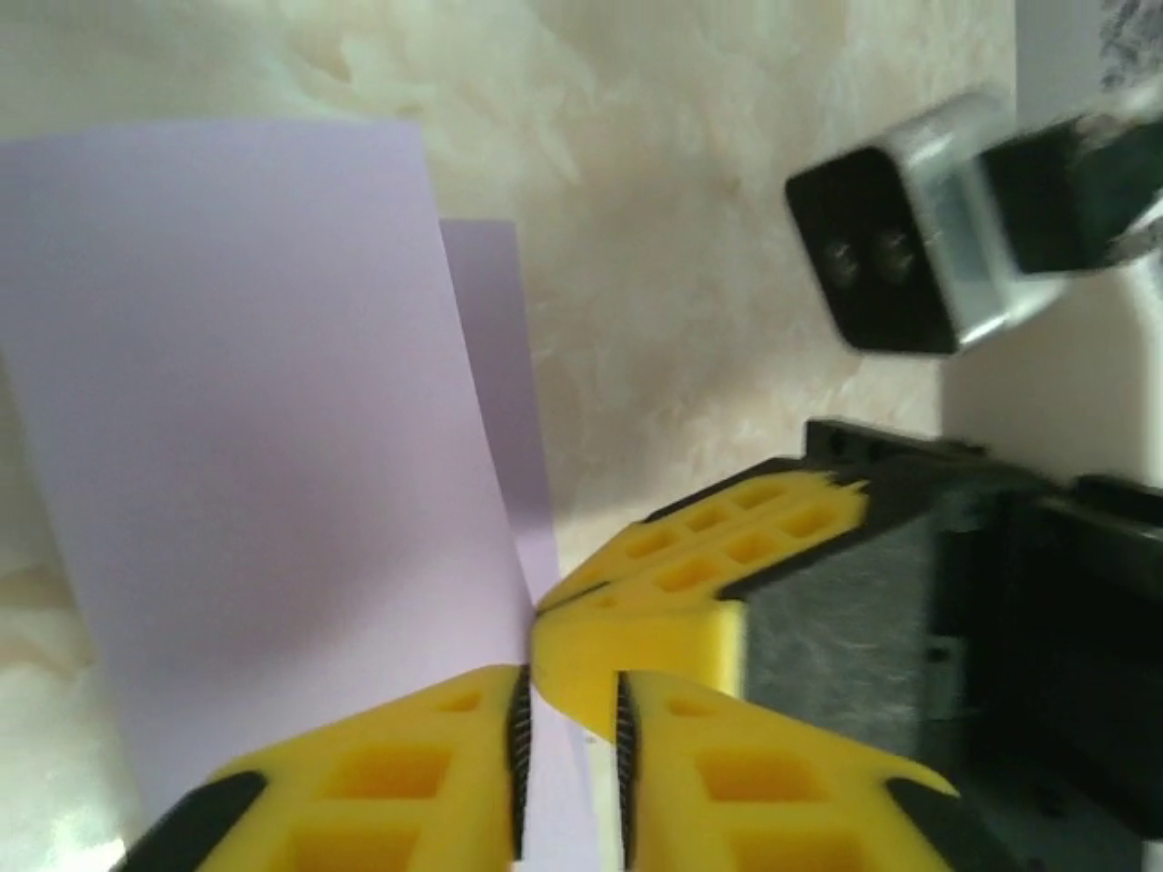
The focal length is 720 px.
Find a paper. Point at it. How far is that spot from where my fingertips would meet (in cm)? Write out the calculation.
Where the fingertips would meet: pixel (575, 703), depth ≈ 9.4 cm
Paper: pixel (231, 340), depth ≈ 13.7 cm
Forward = object depth - fingertip depth = 13.7 - 9.4 = 4.3 cm
Right of the fingertips ≈ -6.6 cm
Down from the fingertips ≈ -5.4 cm
Distance = sqrt(forward^2 + right^2 + down^2) = sqrt(4.3^2 + (-6.6)^2 + (-5.4)^2) = 9.6 cm
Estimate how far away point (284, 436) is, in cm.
14.5
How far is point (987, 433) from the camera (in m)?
0.150
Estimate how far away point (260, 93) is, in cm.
14.0
